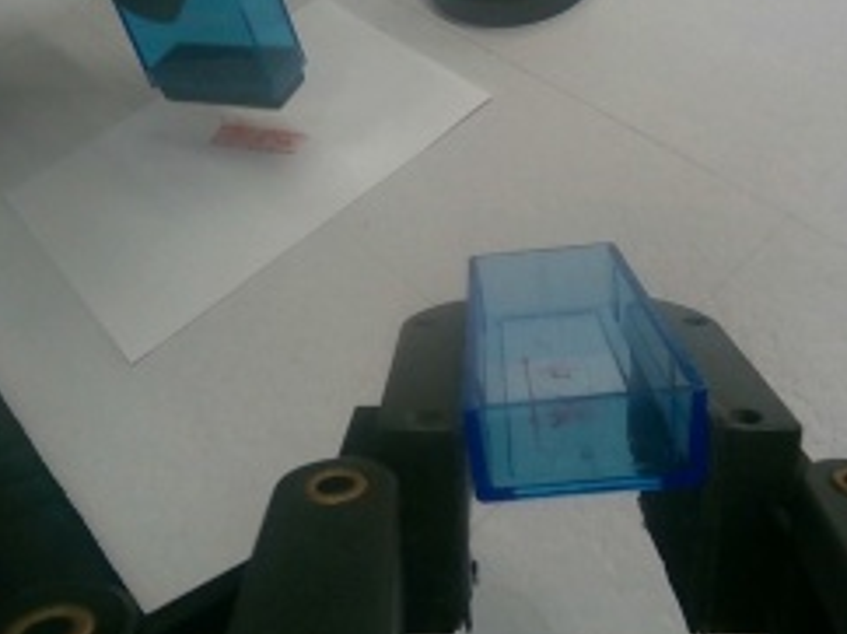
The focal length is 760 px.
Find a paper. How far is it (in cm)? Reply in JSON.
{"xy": [169, 208], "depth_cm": 25.9}
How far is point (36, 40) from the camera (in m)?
0.327
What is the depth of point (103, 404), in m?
0.218
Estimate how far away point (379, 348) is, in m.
0.217
